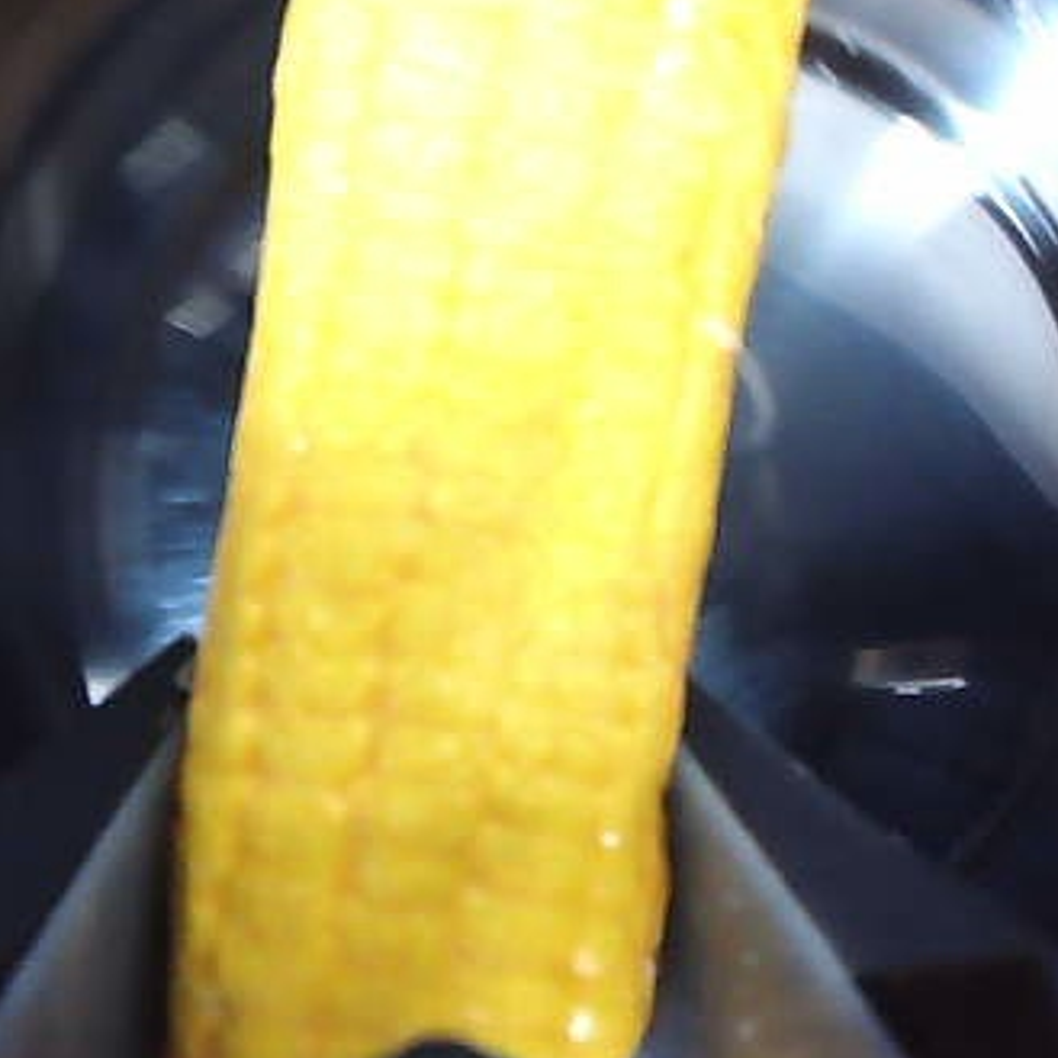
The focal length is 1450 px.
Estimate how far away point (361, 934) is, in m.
0.09
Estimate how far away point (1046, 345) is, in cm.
19.0
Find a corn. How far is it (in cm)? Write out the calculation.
Location: (538, 59)
Edges: (239, 418), (716, 492)
Span in the image = √((716 - 239)² + (492 - 418)²) = 483 px
Actual span ≈ 3.3 cm
Distance = focal length · actual span / span in the image = 1450 · 3.3 / 483 = 9.9 cm
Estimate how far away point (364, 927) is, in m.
0.09
